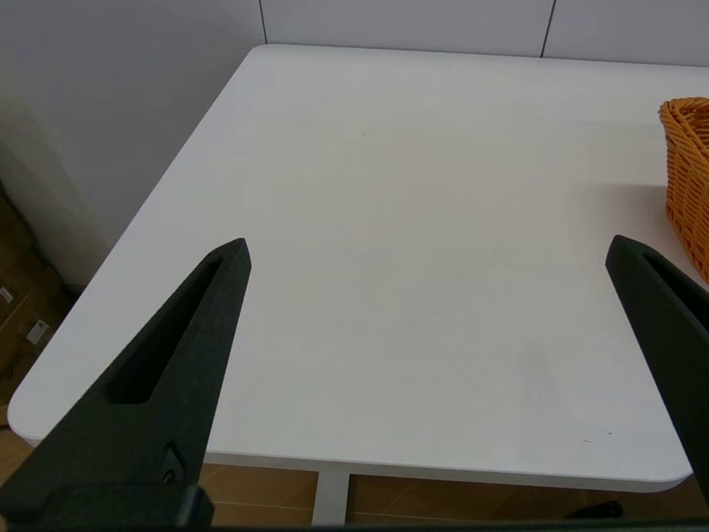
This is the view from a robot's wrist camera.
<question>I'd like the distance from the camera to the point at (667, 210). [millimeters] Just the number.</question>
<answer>411</answer>
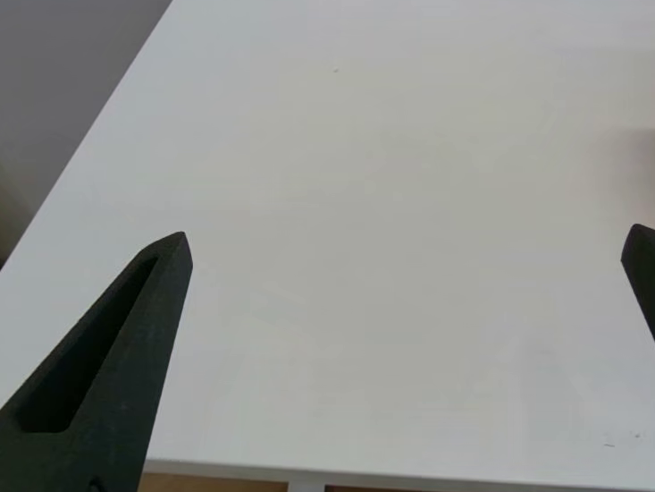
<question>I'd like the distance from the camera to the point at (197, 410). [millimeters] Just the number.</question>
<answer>298</answer>
